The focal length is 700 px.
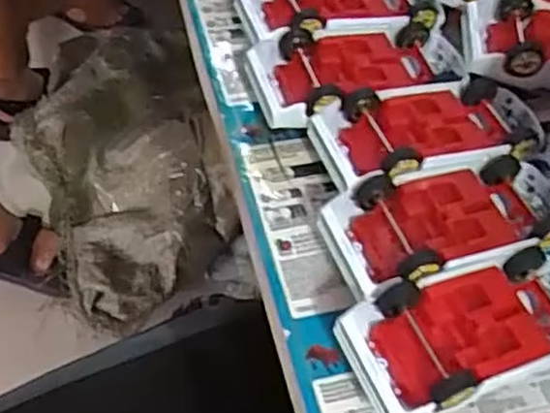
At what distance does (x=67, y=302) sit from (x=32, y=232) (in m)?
0.128

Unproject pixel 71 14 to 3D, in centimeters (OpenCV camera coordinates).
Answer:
(-41.8, -39.4, 143.1)

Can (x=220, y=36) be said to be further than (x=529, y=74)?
Yes

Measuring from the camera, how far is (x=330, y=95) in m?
0.377

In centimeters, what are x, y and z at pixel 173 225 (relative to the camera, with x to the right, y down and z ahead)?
(-15.0, 2.8, 103.3)

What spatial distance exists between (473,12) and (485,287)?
194 mm

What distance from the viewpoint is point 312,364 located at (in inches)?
13.03

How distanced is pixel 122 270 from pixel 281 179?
2.276 ft

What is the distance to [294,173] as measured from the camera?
1.295ft

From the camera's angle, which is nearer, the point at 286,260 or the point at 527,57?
the point at 286,260

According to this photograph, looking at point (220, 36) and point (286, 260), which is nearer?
point (286, 260)

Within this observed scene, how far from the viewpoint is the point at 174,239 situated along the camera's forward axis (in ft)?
3.359

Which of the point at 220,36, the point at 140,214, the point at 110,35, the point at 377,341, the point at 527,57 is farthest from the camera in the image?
the point at 110,35

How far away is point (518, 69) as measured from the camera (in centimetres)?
41.3

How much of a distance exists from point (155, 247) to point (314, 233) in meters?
0.692

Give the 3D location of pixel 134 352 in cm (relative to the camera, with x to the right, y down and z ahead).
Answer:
(-10.4, 10.7, 51.2)

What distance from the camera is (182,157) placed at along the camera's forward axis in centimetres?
106.8

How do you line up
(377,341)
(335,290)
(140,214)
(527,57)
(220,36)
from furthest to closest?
(140,214) → (220,36) → (527,57) → (335,290) → (377,341)

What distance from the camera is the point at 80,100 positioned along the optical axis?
3.730 ft

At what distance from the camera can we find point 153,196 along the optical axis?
107.4 cm

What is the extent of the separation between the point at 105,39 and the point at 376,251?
1.027 metres

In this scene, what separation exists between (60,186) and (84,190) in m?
0.059

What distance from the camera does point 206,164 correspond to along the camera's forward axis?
104.1cm
